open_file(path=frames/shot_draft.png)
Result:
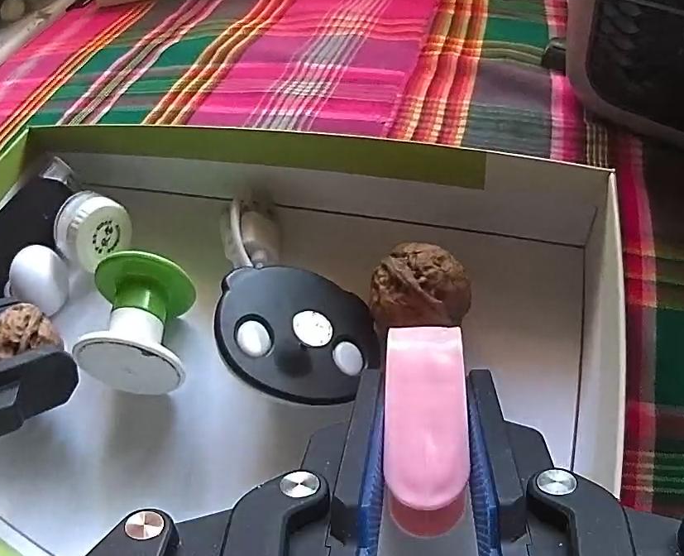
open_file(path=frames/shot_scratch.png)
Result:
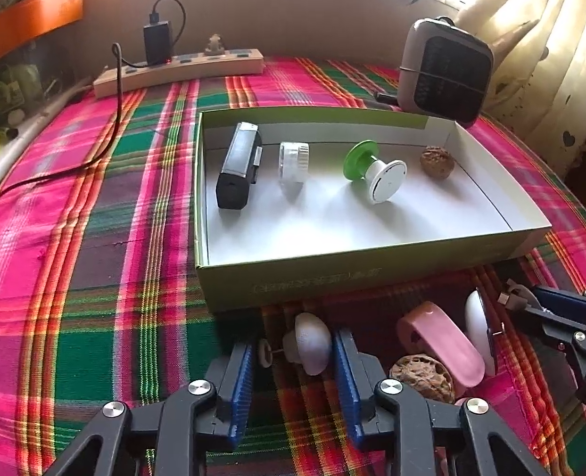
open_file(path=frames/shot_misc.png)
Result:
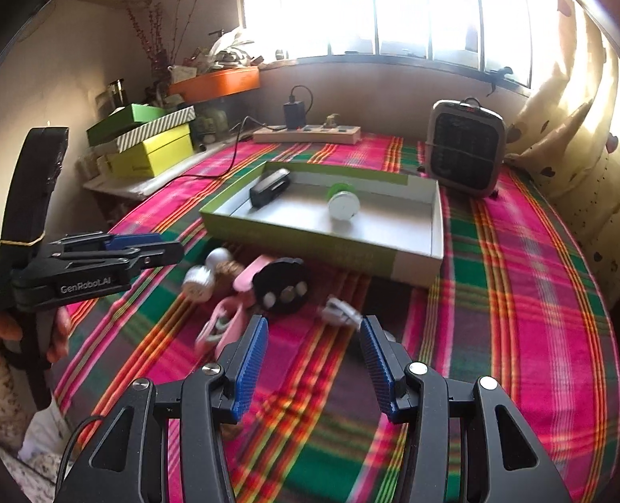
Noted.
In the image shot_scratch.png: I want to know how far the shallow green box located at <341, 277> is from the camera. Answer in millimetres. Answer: about 128 millimetres
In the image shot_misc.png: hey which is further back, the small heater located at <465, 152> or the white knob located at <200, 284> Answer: the small heater
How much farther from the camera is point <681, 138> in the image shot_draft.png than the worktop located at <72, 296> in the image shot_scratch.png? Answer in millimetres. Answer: 38 millimetres
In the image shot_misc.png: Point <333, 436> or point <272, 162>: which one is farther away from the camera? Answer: point <272, 162>
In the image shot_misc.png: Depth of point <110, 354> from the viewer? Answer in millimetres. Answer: about 156 millimetres
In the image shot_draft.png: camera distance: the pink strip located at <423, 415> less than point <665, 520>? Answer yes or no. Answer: no
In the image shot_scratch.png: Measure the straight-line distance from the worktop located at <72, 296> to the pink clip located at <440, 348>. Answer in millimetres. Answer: about 188 millimetres
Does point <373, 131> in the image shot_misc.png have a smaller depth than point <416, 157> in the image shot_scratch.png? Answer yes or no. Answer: no
